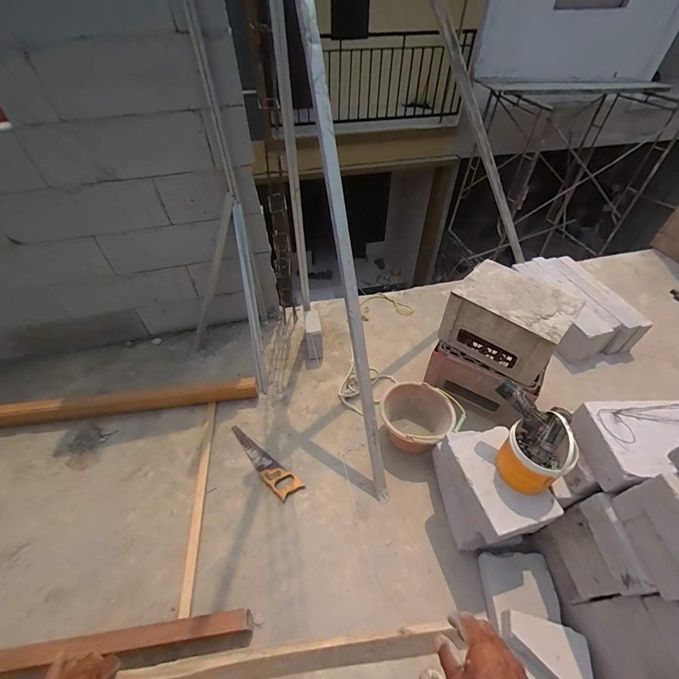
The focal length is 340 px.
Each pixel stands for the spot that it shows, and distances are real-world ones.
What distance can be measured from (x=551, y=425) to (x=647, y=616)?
1.457 feet

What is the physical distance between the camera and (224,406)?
1610 millimetres

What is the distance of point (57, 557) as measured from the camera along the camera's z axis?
124.1 centimetres

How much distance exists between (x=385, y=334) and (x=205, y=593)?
4.406 ft

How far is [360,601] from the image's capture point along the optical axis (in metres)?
1.112

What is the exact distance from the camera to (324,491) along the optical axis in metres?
1.340

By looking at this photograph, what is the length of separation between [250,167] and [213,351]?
37.44 inches

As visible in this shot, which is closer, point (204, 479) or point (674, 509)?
point (674, 509)

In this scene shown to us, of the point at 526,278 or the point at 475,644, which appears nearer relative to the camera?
the point at 475,644

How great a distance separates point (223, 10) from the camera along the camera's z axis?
105.2 centimetres

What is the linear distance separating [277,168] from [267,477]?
1.275 m

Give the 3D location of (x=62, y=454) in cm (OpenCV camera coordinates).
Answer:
(-123.6, 51.3, 152.1)

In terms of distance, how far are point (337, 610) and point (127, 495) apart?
0.922 m

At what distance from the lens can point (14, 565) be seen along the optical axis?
1.228 m

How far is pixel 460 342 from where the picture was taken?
1466mm

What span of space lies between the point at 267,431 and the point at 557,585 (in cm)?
116.3

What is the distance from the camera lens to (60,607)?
44.85 inches

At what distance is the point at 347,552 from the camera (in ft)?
3.932

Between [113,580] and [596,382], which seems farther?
[596,382]

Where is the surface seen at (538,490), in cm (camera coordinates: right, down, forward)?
(54.0, 41.1, 92.7)

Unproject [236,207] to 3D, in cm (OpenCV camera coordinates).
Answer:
(-43.7, -55.8, 144.3)

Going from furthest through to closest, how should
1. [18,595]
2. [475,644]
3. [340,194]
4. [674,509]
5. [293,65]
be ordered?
[18,595]
[293,65]
[340,194]
[674,509]
[475,644]

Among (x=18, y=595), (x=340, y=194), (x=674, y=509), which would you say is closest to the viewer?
(x=674, y=509)
